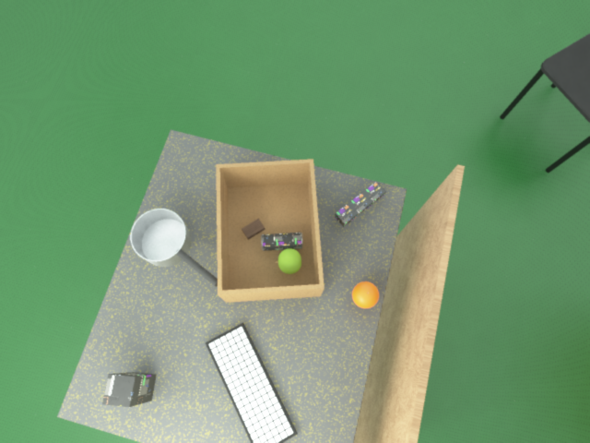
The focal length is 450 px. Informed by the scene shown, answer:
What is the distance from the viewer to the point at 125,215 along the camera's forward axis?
2.31m

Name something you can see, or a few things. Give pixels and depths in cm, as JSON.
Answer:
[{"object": "pot", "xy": [164, 241], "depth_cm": 147.2}, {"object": "box", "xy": [129, 389], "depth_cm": 115.8}, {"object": "block", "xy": [253, 229], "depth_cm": 146.5}]

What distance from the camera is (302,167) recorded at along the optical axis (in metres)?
1.41

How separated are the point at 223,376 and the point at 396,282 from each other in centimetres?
79.2

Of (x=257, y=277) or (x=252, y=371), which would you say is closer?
(x=252, y=371)

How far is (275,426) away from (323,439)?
14.5cm

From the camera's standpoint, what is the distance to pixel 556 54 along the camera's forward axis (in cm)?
207.6

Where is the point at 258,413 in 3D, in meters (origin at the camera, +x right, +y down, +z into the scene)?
(-0.107, 0.561, 1.310)

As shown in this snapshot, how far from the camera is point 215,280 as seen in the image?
131.5 centimetres

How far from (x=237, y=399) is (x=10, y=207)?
174.9 cm

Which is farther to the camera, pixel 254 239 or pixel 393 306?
pixel 393 306

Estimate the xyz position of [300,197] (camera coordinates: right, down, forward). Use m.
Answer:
(0.017, -0.080, 1.522)

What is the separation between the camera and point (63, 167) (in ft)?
7.83

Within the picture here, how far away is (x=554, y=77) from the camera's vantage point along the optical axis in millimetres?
2041

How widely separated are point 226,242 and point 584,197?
78.59 inches

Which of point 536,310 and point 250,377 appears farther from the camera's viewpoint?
point 536,310

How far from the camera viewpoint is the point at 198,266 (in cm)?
134.1

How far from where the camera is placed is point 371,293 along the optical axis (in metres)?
1.36
